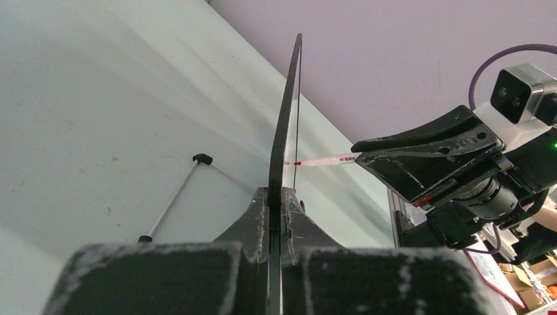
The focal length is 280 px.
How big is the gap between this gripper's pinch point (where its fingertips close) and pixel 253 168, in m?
0.28

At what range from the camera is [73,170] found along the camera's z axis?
0.24m

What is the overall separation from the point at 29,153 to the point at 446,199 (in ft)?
1.24

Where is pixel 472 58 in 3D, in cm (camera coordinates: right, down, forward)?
(47.3, -24.5, 68.9)

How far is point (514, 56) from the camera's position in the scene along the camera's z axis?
2.199 ft

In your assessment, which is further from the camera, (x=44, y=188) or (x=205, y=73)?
(x=205, y=73)

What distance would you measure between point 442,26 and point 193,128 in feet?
2.13

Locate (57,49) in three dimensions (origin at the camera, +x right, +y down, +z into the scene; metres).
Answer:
(-0.250, -0.121, 0.313)

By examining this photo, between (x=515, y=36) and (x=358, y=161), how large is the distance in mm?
663

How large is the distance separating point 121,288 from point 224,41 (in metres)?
0.70

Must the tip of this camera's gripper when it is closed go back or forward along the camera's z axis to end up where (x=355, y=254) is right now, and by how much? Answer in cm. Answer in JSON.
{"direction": "back", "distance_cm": 11.5}

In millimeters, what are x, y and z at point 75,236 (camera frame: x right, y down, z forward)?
(-157, 60, 213)

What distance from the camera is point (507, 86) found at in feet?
0.86

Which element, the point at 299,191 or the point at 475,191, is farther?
the point at 299,191

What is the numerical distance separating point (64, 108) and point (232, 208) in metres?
0.20

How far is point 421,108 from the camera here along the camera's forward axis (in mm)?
773

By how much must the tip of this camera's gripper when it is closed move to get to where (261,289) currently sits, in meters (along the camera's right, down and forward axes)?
(-0.002, 0.007, -0.094)

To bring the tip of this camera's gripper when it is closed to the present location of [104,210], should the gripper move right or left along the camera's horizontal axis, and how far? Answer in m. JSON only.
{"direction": "left", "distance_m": 0.149}

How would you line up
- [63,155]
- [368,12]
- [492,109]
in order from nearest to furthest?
[63,155], [492,109], [368,12]

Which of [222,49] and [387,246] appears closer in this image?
[387,246]

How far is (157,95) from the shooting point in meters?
0.38

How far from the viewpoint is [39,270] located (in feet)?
0.62

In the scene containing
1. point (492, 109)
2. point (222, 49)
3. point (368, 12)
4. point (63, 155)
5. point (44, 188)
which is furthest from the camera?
point (368, 12)

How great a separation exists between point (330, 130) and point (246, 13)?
0.39 meters

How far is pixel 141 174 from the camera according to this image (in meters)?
0.29

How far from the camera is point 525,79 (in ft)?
0.81

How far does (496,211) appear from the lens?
311mm
